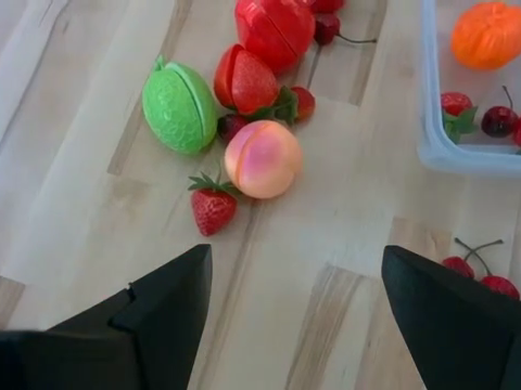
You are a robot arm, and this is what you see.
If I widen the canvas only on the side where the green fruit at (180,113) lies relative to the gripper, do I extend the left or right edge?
left
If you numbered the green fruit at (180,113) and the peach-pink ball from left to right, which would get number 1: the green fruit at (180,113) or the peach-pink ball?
the green fruit
